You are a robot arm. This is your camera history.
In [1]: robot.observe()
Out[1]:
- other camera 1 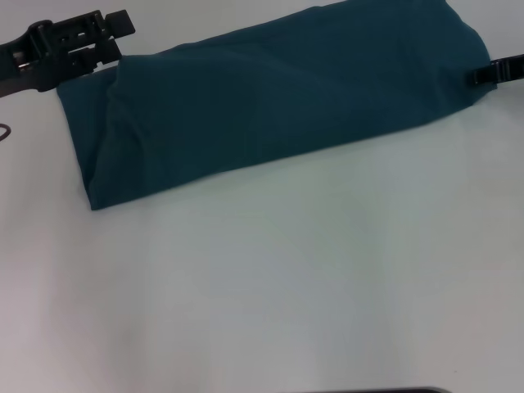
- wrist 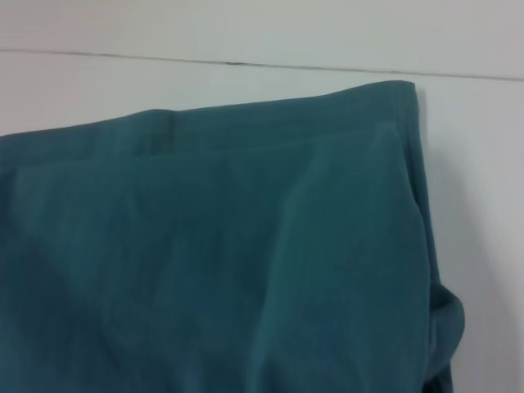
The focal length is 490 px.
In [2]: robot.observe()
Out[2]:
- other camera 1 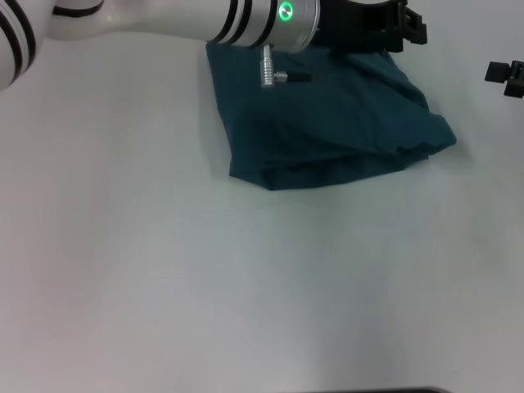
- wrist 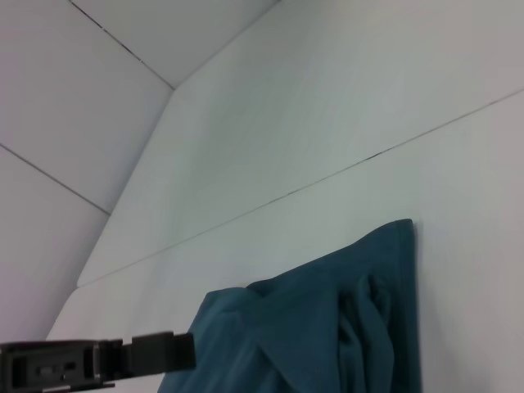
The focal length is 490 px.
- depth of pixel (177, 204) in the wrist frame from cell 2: 816 mm
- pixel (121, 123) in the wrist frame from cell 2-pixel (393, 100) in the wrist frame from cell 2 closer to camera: Pixel (393, 100) in the wrist frame from cell 2
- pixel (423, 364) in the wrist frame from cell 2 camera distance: 315 mm
